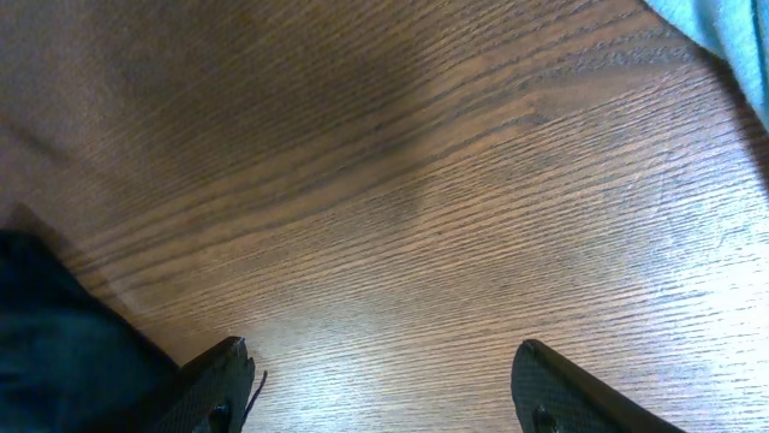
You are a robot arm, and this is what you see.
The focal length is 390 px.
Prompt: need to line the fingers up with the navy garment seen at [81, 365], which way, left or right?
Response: left

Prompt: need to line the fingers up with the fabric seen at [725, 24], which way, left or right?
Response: right

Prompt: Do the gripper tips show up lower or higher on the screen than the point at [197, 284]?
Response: lower

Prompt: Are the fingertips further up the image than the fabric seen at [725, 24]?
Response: no

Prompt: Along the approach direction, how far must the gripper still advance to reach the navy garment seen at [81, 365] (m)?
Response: approx. 0.095 m

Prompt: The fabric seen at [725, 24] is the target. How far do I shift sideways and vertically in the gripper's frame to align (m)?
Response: right 0.087 m / up 0.074 m

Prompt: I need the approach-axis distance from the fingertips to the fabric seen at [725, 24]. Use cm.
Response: approx. 3.8 cm

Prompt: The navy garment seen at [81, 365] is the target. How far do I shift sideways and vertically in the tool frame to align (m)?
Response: left 0.175 m / down 0.101 m

